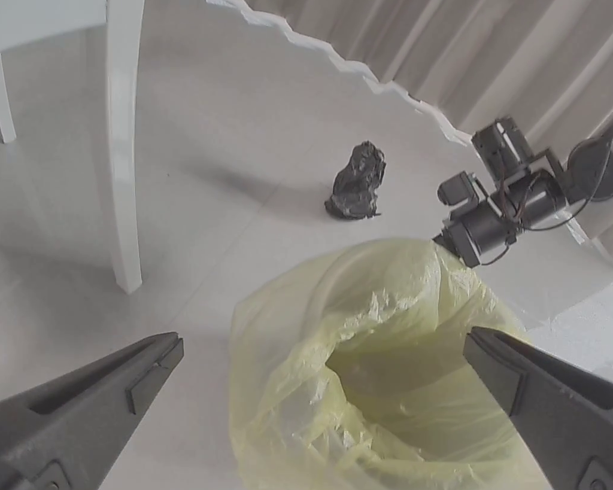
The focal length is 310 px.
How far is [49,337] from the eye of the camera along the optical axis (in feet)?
1.07

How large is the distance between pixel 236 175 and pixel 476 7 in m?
0.94

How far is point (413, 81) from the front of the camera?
3.477 ft

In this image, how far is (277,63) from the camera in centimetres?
88.5

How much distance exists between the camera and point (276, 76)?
0.84 m

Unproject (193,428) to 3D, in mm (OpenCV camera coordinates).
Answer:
(-134, 226, 348)

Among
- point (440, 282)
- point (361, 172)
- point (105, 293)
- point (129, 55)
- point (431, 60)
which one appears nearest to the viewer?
point (129, 55)

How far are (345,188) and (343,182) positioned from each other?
0.46 inches

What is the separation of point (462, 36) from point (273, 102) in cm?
71.8

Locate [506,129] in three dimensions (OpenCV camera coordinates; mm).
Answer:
(224, -120, 289)

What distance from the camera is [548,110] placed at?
0.79 meters

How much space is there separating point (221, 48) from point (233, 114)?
1.153 feet

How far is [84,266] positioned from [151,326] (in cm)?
12.9

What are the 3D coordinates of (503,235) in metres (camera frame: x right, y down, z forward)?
(0.223, -0.003, 0.319)

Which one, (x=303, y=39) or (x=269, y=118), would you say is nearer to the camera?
(x=269, y=118)

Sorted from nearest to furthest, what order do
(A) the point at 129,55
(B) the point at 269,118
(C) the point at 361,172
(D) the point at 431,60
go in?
(A) the point at 129,55
(C) the point at 361,172
(B) the point at 269,118
(D) the point at 431,60

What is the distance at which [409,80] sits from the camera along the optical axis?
3.508ft

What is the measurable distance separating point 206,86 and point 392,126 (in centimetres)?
57.9

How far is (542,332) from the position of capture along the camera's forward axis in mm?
640

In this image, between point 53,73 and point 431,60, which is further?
point 431,60

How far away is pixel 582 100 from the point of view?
732 mm

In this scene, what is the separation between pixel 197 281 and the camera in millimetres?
449
